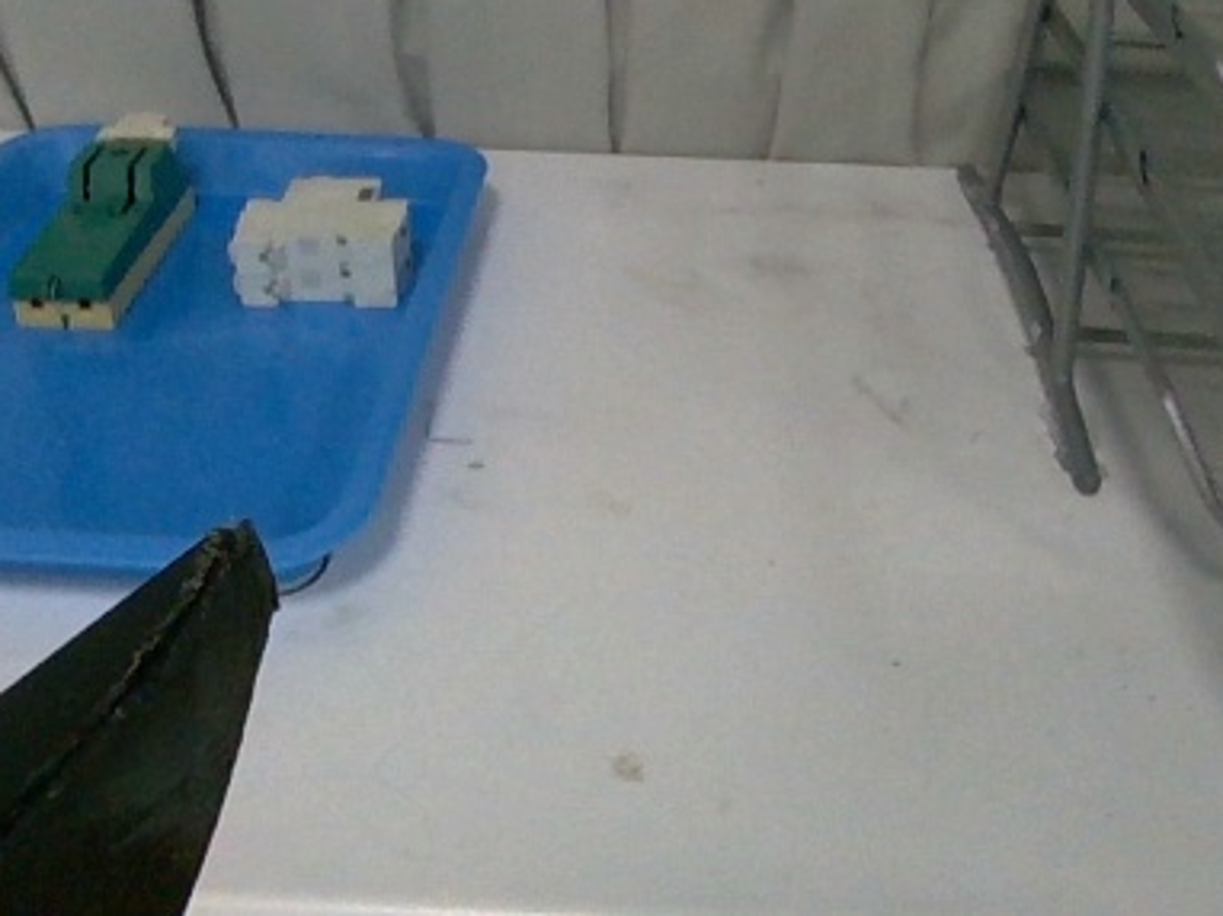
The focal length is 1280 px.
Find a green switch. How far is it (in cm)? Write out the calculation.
Position in the image: (94, 232)
Edge pixels: (62, 206), (160, 260)
Span in the image = sqrt((160 - 62)^2 + (260 - 206)^2) = 112 px
Real span ≈ 5.4 cm
Depth = focal length * real span / span in the image = 1280 * 5.4 / 112 = 61.7 cm
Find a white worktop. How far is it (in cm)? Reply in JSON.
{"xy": [718, 546], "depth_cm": 47.8}
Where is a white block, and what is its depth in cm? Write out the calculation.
Position in the image: (324, 251)
Edge pixels: (232, 243), (408, 243)
Span in the image = 408 - 232 = 176 px
Real span ≈ 8.1 cm
Depth = focal length * real span / span in the image = 1280 * 8.1 / 176 = 58.9 cm
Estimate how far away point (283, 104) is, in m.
0.744
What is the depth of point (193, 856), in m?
0.089
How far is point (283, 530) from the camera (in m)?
0.477
